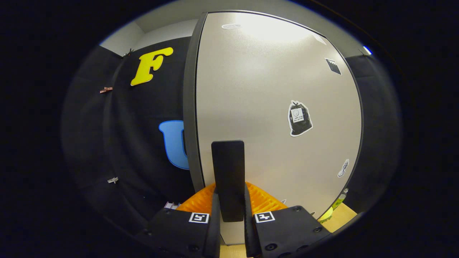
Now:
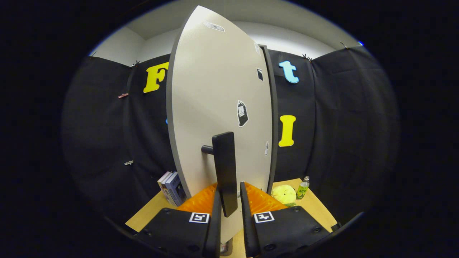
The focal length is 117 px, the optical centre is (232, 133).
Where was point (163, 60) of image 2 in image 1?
[163, 46]
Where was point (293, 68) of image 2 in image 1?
hidden
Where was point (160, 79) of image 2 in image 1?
[156, 68]
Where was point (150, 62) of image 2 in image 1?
[146, 49]
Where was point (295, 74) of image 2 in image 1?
hidden
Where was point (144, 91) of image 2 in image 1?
[131, 83]
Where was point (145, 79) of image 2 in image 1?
[135, 68]
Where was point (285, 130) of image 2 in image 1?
hidden
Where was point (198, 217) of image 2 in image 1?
on the gripper
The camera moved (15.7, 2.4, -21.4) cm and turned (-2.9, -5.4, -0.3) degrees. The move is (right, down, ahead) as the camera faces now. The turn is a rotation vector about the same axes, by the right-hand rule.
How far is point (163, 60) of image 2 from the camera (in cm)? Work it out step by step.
In image 1: (163, 46)
Lens distortion: too large to triangulate
Depth ≈ 66.1 cm
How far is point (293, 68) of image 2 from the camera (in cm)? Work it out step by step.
In image 1: hidden, so can't triangulate
Depth ≈ 75.9 cm
